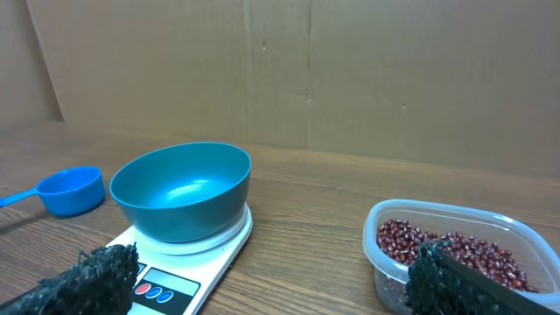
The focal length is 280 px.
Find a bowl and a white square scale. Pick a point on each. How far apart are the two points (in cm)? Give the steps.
Bowl: pixel (178, 189), depth ≈ 41.9 cm
White square scale: pixel (181, 268), depth ≈ 31.1 cm
Offset across the image ≈ 8.5 cm
Depth offset = 41.9 - 31.1 = 10.8 cm
Total distance = sqrt(offset across the image^2 + depth offset^2) = sqrt(8.5^2 + 10.8^2) = 13.7 cm
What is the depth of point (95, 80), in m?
0.811
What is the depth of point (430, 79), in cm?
52.4
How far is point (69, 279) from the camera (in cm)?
6.6
